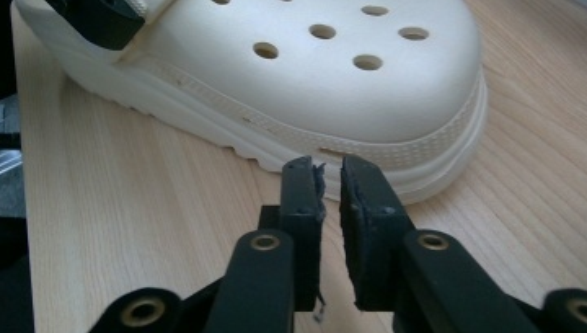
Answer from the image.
**Is distance camera to pixel (0, 129) smaller than 210 cm? Return JSON.**
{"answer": true}

**Please tell me the depth of pixel (369, 183) as seen from the camera. [centimeters] Return JSON.**
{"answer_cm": 8.5}

**does pixel (185, 284) exceed 33 cm in distance from the camera
Return JSON.**
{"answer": false}

**Distance, pixel (185, 284) to pixel (0, 129) (centimeters)? Return JSON.**
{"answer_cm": 135.5}

**In the actual world, pixel (551, 152) is how far from pixel (276, 111) (centimeters)? Return JSON.**
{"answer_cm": 12.4}

**From the camera, how far is pixel (520, 270) (centimeters)? Return JSON.**
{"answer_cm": 13.5}

**How far away from the viewer does pixel (551, 152) sit (centimeters)? Return JSON.**
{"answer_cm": 15.5}

**What is the distance between the camera and pixel (317, 103) (centimeters)? Return JSON.**
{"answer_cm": 13.3}

